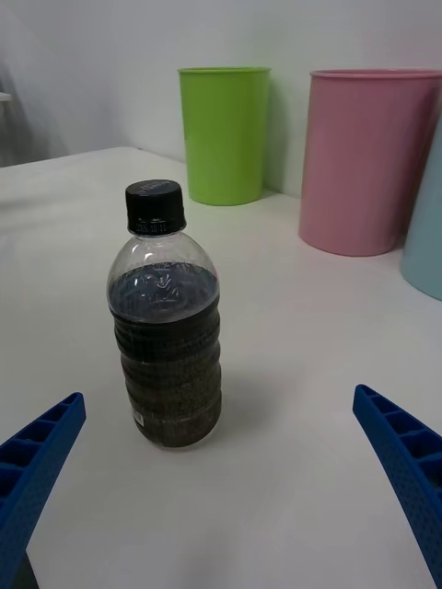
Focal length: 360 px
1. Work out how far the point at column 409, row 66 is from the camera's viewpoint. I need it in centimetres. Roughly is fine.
Roughly 49 centimeters
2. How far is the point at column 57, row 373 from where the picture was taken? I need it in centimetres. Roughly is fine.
Roughly 33 centimeters
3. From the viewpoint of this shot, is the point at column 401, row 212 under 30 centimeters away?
No
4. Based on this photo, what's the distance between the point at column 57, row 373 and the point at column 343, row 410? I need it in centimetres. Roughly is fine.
Roughly 25 centimeters
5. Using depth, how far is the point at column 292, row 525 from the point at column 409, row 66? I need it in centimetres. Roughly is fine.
Roughly 57 centimeters
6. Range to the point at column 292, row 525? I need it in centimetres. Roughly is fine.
Roughly 22 centimeters
